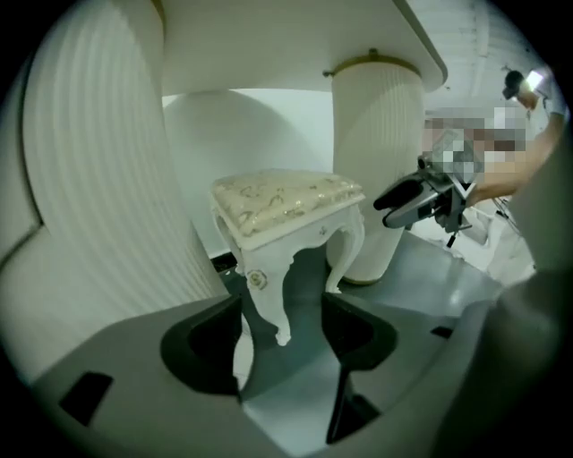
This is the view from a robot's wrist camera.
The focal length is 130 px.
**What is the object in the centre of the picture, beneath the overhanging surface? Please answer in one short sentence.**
It is an ornate white stool with a patterned, cushioned seat.

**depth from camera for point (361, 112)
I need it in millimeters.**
244 millimeters.

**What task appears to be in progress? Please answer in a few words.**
Possibly moving or positioning a stool

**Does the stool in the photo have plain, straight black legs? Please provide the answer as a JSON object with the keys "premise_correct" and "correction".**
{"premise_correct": false, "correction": "The legs of the stool are white and curved, with carved decoration."}

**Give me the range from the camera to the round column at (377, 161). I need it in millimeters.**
279 millimeters.

